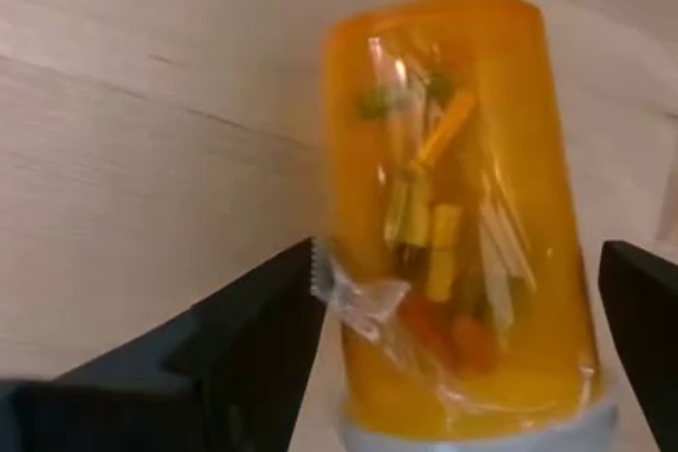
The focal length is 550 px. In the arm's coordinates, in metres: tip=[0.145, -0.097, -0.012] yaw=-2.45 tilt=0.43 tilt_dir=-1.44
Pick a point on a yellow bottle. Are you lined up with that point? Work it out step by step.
Yellow bottle: pixel (447, 165)
Spot straight below the gripper: (471, 259)
Offset right in the image ≈ -0.010 m
Offset up in the image ≈ 0.019 m
Image right, in the arm's axes = (cos(yaw), sin(yaw)) = (cos(-2.45), sin(-2.45)) = (-0.770, -0.638)
Image up, in the arm's axes = (-sin(yaw), cos(yaw)) = (0.638, -0.770)
Move = offset right · image right + offset up · image up = -0.010 · (-0.770, -0.638) + 0.019 · (0.638, -0.770) = (0.020, -0.008) m
Target = tip + move = (0.145, -0.097) + (0.020, -0.008) = (0.165, -0.105) m
Length of the move = √(0.020² + (-0.008)²) = 0.022 m
Lined up (within 0.02 m)? 0.022 ≥ 0.02, so no
